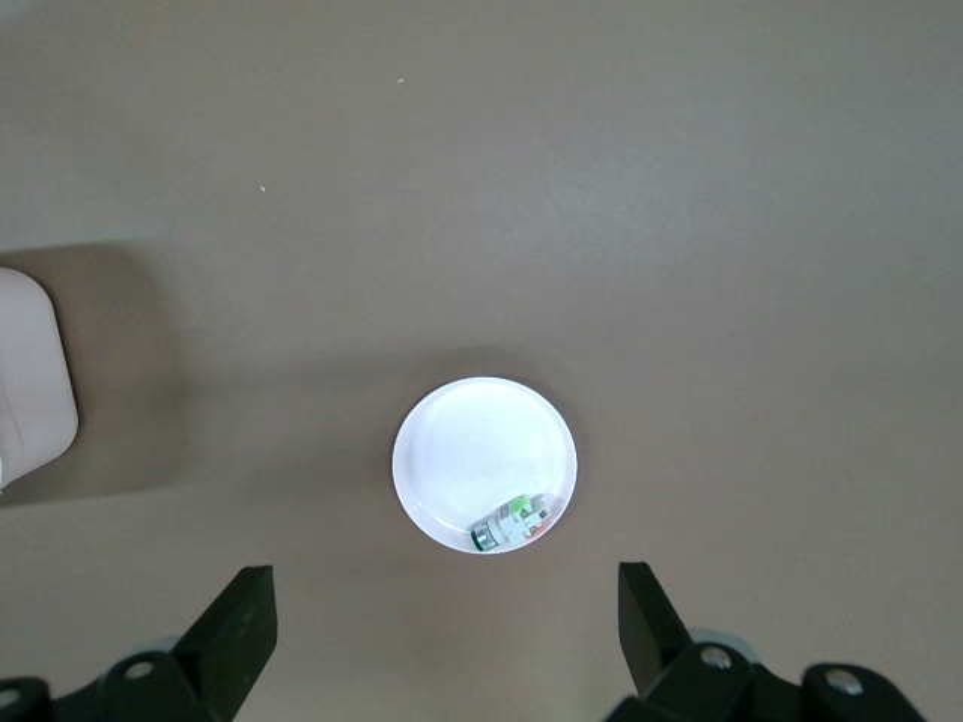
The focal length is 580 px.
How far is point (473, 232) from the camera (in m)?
0.56
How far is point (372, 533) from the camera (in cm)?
61.4
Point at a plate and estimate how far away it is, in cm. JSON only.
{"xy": [483, 442], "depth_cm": 59.4}
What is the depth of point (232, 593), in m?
0.13
